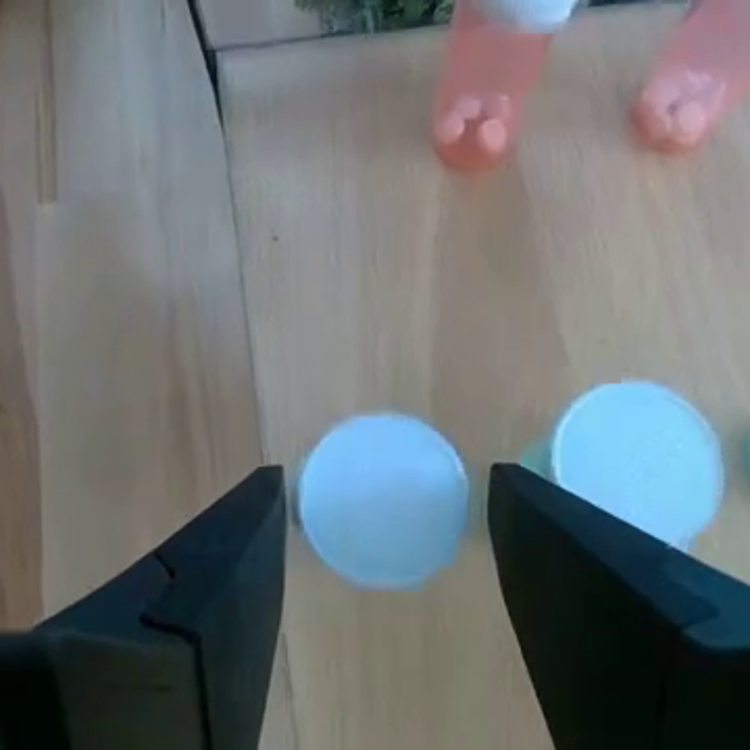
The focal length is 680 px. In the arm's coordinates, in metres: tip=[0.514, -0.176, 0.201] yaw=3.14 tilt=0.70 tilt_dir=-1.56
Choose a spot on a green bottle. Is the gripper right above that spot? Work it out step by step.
Green bottle: at (382, 501)
Where the gripper would land: (398, 490)
Error right in the picture ~ -0.003 m
Error up in the picture ~ -0.003 m
Picture right, in the arm's axes = (cos(yaw), sin(yaw)) = (cos(3.14), sin(3.14)) = (-1.000, 0.002)
Picture up, in the arm's axes = (-sin(yaw), cos(yaw)) = (-0.002, -1.000)
Move = error right * picture right + error up * picture up = -0.003 * (-1.000, 0.002) + (-0.003) * (-0.002, -1.000) = (0.003, 0.003) m
Goal = tip + move = (0.514, -0.176) + (0.003, 0.003) = (0.517, -0.173) m
Length of the move = sqrt(0.003**2 + 0.003**2) = 0.004 m
Lined up (within 0.02 m)? 0.004 < 0.02, so yes
